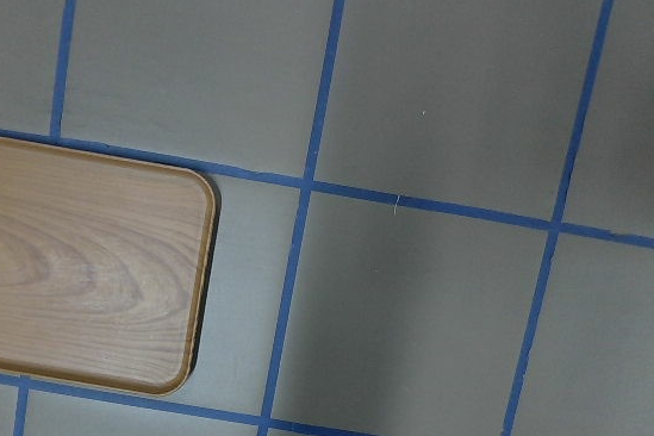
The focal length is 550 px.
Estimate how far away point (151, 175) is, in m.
0.522
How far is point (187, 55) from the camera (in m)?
0.511
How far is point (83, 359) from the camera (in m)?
0.542
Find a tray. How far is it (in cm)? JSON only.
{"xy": [47, 256], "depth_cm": 53.0}
